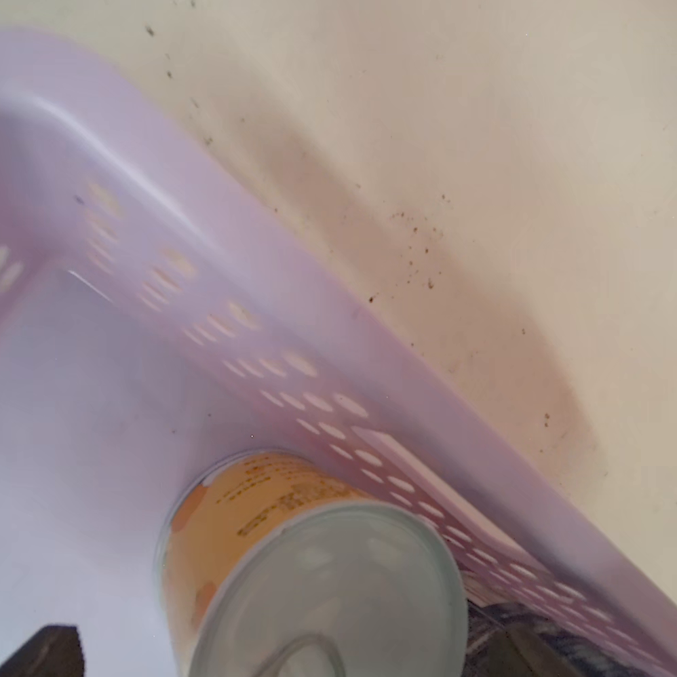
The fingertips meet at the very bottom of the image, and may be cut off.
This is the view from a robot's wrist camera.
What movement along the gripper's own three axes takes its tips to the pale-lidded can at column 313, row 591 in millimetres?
right: 4 millimeters / up: 5 millimeters / forward: 11 millimeters
